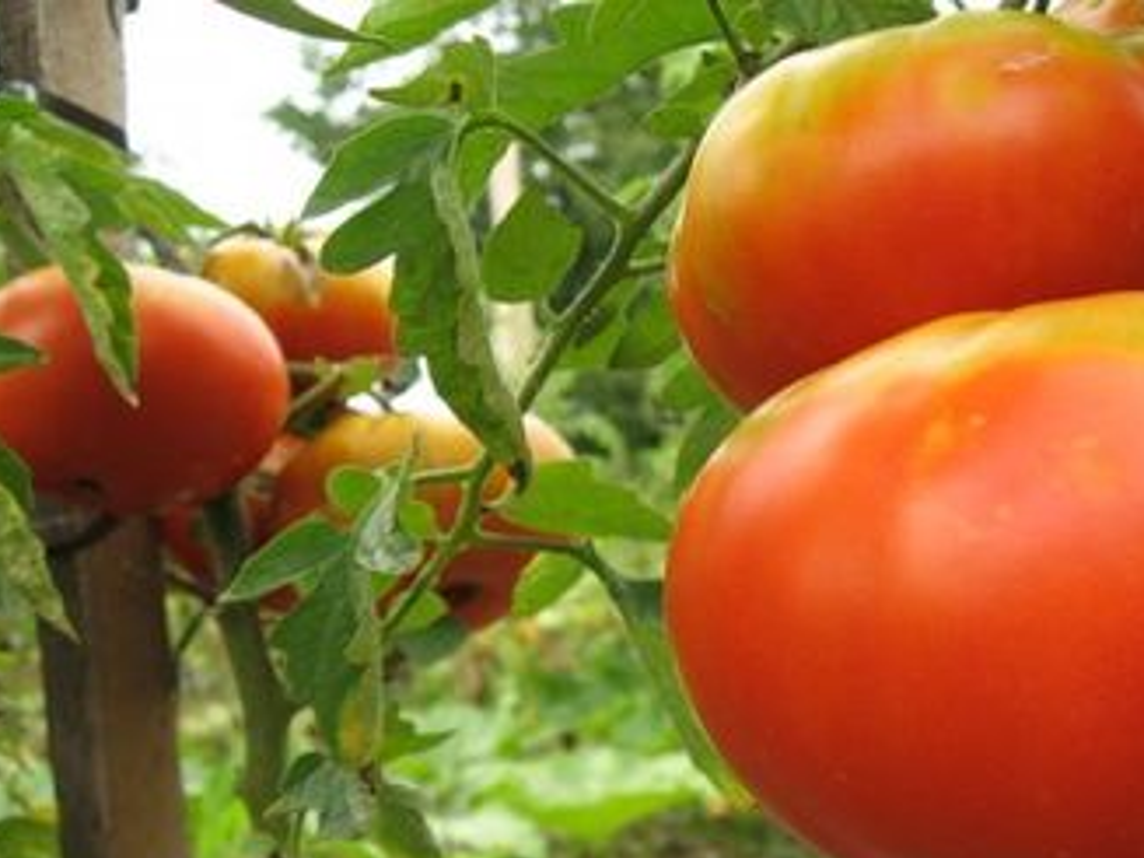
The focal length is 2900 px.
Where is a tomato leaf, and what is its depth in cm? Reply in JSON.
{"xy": [456, 323], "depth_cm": 48.5}
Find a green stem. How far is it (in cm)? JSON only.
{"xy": [547, 369], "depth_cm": 57.2}
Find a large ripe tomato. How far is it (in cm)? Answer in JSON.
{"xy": [977, 190], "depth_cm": 44.4}
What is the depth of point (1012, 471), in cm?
40.4
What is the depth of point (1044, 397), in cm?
40.7
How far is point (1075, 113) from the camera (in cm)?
44.7
